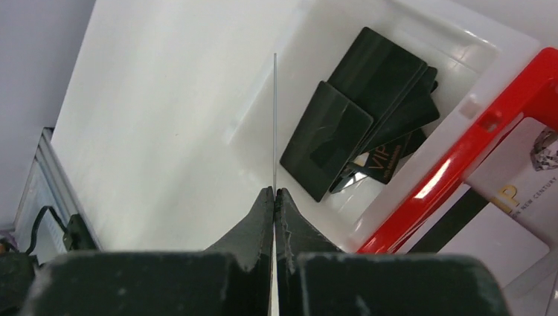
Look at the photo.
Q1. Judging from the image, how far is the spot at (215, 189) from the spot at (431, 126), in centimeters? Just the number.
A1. 22.1

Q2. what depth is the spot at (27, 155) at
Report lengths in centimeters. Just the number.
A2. 64.9

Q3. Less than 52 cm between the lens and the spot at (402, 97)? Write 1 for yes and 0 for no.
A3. 1

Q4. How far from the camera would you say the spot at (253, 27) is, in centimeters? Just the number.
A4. 31.4

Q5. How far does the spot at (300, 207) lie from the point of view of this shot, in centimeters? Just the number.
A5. 26.4

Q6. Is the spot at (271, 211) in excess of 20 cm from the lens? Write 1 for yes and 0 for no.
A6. 0

